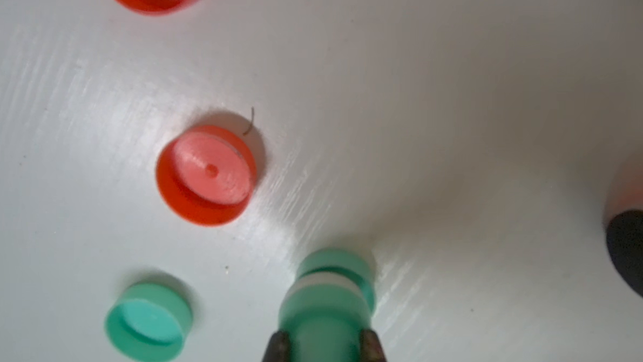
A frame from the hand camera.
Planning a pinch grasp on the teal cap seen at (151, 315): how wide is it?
0.026 m
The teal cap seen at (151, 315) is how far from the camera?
0.122 m
